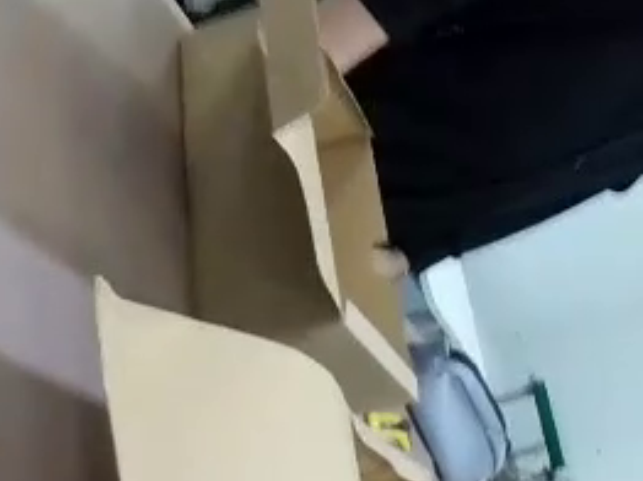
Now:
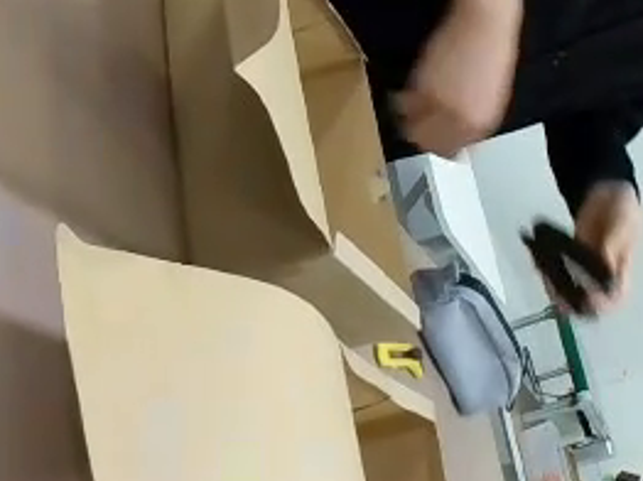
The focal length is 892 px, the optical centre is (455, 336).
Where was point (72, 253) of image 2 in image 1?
[109, 305]
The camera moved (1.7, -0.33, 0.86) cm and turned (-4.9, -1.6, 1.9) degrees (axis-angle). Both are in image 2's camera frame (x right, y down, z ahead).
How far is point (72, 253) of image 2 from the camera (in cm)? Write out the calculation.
Match in image 1: (109, 305)
Lens distortion: too large to triangulate
Estimated depth: about 25.8 cm
